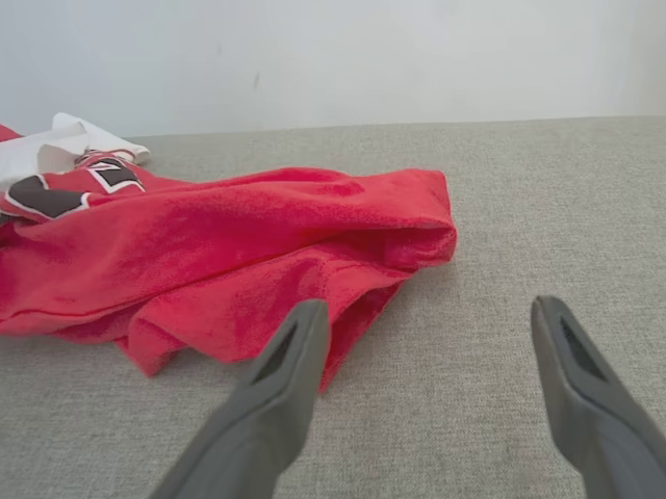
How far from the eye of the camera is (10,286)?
0.240m

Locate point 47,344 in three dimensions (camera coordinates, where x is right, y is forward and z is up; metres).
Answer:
(-0.121, 0.244, -0.042)

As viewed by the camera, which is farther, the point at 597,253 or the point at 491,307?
the point at 597,253

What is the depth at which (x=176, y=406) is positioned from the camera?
205mm

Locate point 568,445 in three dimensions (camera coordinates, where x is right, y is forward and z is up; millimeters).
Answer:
(39, 77, -33)

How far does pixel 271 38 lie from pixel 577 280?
0.500m

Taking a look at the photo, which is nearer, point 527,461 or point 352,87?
point 527,461

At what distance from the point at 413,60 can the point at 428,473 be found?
1.755ft

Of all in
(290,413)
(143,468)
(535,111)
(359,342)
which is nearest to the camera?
(290,413)

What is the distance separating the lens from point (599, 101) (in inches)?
23.15

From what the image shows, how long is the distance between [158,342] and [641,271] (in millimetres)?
216

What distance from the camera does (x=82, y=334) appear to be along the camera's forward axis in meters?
0.223

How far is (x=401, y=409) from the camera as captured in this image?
186 mm

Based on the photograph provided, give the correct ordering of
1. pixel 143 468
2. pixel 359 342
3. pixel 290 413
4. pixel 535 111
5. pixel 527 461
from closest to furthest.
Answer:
pixel 290 413 → pixel 527 461 → pixel 143 468 → pixel 359 342 → pixel 535 111

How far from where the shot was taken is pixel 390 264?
21.2 centimetres

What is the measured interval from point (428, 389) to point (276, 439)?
116 mm

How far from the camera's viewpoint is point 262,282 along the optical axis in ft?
0.621

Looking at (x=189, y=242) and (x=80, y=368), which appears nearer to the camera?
(x=189, y=242)

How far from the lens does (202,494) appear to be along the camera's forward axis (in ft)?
0.225

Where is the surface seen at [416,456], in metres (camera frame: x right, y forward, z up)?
(0.029, 0.170, -0.073)

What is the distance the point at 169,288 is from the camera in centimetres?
20.3

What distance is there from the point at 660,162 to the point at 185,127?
1.796 feet

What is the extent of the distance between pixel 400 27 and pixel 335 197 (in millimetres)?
454
